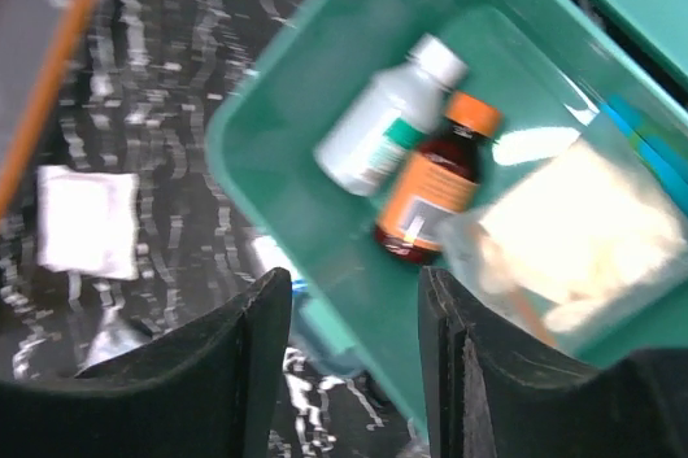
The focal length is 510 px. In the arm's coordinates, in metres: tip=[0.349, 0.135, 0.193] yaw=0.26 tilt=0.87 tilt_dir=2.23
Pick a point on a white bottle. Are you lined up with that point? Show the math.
White bottle: pixel (399, 109)
Spot straight below the gripper: (465, 228)
Gap right in the image: about -0.040 m
Gap up in the image: about 0.065 m
Image right, in the arm's axes = (cos(yaw), sin(yaw)) = (cos(0.26), sin(0.26)) = (0.966, 0.257)
Image up, in the arm's axes = (-sin(yaw), cos(yaw)) = (-0.257, 0.966)
Move = gap right * image right + gap up * image up = -0.040 * (0.966, 0.257) + 0.065 * (-0.257, 0.966) = (-0.055, 0.053) m
New position = tip + move = (0.349, 0.135) + (-0.055, 0.053) = (0.294, 0.188) m
Length of the move = sqrt((-0.055)^2 + 0.053^2) = 0.076 m
Lined up (within 0.02 m)? 0.076 >= 0.02, so no
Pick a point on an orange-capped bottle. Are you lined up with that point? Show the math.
Orange-capped bottle: pixel (436, 184)
Spot straight below the gripper: (465, 228)
Gap right in the image: about -0.018 m
Gap up in the image: about 0.023 m
Image right, in the arm's axes = (cos(yaw), sin(yaw)) = (cos(0.26), sin(0.26)) = (0.966, 0.257)
Image up, in the arm's axes = (-sin(yaw), cos(yaw)) = (-0.257, 0.966)
Move = gap right * image right + gap up * image up = -0.018 * (0.966, 0.257) + 0.023 * (-0.257, 0.966) = (-0.023, 0.018) m
New position = tip + move = (0.349, 0.135) + (-0.023, 0.018) = (0.326, 0.153) m
Length of the move = sqrt((-0.023)^2 + 0.018^2) = 0.029 m
Lined up (within 0.02 m)? 0.029 >= 0.02, so no
